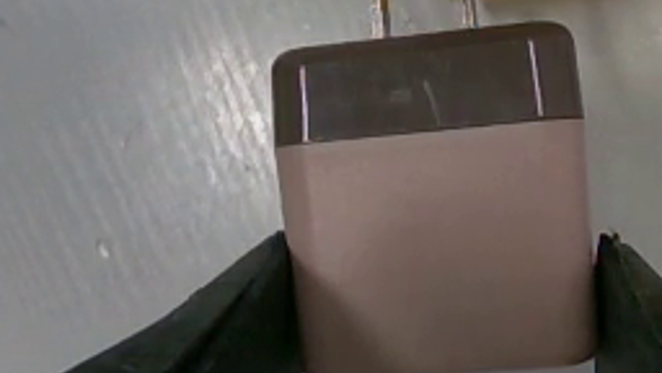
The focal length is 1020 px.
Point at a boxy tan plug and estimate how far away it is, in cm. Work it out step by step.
Location: (430, 208)
Endpoints: (279, 166), (584, 142)
Span in the image = sqrt((584 - 279)**2 + (166 - 142)**2) = 306 px
Physical span ~ 4.0 cm
Distance from the camera = focal length * physical span / span in the image = 1020 * 4.0 / 306 = 13.3 cm
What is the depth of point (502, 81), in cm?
13.1
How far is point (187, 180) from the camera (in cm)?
21.1
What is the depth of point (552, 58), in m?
0.132
